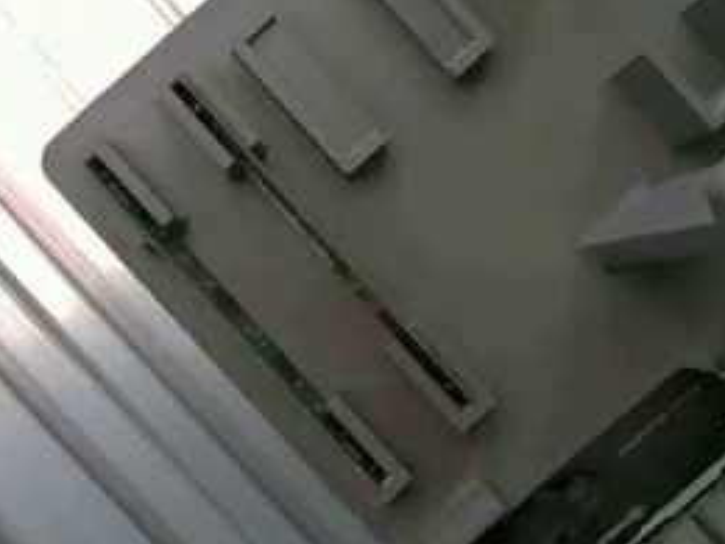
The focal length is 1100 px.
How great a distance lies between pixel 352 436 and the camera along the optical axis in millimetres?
344

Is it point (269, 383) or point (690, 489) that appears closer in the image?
point (690, 489)

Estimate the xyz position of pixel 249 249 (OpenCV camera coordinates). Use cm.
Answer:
(-3.7, -0.7, 36.2)

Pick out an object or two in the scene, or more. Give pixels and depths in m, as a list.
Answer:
- gpu [642, 486]: 0.294 m

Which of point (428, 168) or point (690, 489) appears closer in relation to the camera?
point (690, 489)

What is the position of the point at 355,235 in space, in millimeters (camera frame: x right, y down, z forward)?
(-2, -12, 363)

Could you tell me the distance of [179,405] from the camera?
0.369 metres

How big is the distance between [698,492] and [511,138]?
0.133 m

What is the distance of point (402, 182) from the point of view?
0.364m

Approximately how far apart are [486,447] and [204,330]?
101mm

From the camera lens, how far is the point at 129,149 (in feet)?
1.190

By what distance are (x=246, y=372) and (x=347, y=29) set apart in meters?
0.118

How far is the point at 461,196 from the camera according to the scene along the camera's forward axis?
1.196 feet

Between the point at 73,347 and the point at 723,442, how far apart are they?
20.9cm

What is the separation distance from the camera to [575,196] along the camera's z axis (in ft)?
1.202

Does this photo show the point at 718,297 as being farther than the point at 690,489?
Yes

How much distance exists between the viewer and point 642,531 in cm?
29.2

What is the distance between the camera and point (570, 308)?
0.365 metres
